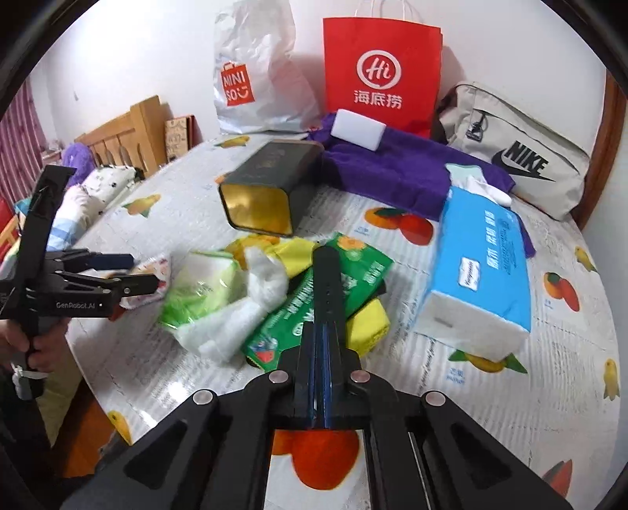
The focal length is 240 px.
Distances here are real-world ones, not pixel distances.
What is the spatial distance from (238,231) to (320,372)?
21.5cm

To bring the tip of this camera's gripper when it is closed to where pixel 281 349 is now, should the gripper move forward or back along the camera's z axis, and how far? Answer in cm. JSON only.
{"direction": "forward", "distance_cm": 2.1}

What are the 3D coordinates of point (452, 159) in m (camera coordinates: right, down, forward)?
(0.244, -0.197, 0.363)

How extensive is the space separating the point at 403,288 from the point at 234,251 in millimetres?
171

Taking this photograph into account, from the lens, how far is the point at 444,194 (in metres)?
0.25

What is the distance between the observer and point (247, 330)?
0.496 ft

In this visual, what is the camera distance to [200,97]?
24.16 inches

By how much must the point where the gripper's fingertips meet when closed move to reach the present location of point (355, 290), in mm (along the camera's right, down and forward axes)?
(25, -20, 42)

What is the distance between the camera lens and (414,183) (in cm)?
26.0

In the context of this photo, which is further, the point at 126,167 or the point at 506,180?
the point at 126,167

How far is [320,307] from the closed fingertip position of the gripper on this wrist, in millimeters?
23

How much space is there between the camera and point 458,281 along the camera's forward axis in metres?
0.14

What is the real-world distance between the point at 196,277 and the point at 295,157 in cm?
16.2

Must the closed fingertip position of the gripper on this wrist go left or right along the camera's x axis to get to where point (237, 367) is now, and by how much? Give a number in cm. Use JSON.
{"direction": "left", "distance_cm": 6.2}

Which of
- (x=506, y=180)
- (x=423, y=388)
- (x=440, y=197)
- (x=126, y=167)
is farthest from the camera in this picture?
(x=126, y=167)

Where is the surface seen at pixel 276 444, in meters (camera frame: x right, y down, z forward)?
(-0.028, 0.116, 0.126)

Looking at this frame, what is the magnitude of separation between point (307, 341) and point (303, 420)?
0.04 m

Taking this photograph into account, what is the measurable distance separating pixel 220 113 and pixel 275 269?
0.52 m

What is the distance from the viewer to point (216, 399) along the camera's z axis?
63 millimetres

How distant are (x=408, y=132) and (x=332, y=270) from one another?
15.81 inches

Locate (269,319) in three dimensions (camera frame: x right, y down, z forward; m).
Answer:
(-0.034, 0.036, 0.160)

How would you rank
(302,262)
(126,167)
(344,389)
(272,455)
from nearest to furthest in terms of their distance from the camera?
(344,389)
(272,455)
(302,262)
(126,167)

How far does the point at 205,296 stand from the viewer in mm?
171

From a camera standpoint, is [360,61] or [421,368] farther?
[360,61]

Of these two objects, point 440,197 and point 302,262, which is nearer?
point 302,262

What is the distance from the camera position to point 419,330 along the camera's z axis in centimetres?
17.4

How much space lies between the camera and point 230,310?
15.5 cm
